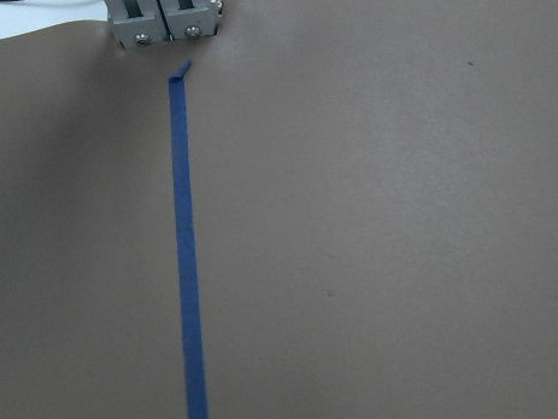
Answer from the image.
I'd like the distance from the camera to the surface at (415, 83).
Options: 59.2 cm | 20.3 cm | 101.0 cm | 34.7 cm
34.7 cm
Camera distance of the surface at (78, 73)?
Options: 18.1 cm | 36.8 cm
36.8 cm
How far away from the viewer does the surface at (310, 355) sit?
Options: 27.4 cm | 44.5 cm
27.4 cm
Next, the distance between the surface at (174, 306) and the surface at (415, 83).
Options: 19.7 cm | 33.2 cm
19.7 cm
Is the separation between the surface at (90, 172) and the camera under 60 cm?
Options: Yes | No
Yes
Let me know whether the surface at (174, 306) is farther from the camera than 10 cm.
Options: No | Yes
Yes
